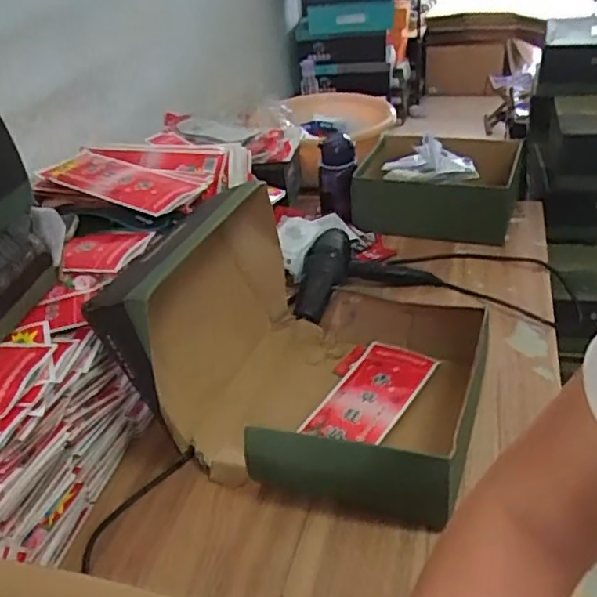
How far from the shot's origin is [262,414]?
3.040 ft

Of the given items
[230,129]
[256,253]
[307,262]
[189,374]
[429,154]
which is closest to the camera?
[189,374]

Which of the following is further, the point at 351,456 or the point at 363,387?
the point at 363,387

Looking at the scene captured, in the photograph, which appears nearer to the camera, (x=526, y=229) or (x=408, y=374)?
(x=408, y=374)

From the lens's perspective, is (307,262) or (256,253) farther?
(307,262)

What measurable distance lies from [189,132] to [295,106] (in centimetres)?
36.6

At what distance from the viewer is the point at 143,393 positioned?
2.642 ft

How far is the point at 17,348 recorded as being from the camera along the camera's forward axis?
29.13 inches

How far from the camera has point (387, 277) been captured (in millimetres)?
1166

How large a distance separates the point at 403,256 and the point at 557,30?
0.786 metres

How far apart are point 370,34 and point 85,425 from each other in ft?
6.555

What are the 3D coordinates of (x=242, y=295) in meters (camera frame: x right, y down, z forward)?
(-0.089, -0.004, 0.974)

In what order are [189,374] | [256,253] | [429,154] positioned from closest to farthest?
1. [189,374]
2. [256,253]
3. [429,154]

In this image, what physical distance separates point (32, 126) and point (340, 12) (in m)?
1.495

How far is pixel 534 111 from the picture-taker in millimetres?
1584

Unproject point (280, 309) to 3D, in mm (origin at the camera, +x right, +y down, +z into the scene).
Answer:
(-33, 21, 1112)

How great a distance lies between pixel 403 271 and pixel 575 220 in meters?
0.509

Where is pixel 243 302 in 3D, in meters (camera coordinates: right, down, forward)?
(-0.088, 0.006, 0.978)

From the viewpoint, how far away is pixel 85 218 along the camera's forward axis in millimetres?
975

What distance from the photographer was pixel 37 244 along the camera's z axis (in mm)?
778

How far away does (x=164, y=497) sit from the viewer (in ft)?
2.661

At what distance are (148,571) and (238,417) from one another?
9.99 inches

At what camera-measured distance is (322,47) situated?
7.805 feet
